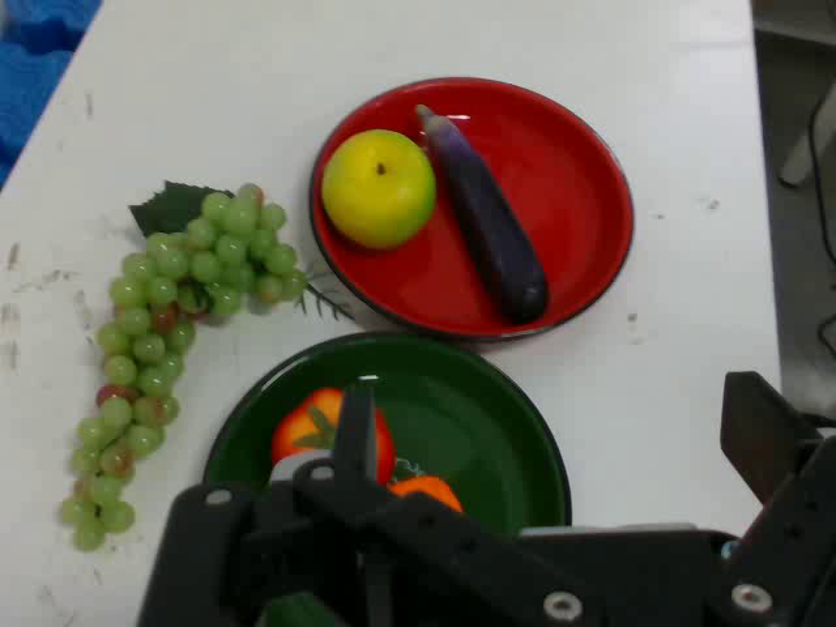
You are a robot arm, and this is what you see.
To move the red plate at (558,175) farther from the frame's centre, would a left or right pan of the camera help?
left
Within the frame, could more equal-width items be lined up side by side to the left of the red plate at (558,175) than to its right?
yes
Suppose a life-size photo of the red plate at (558,175) is scaled to the real-world size of the apple. Does it get reduced?
yes
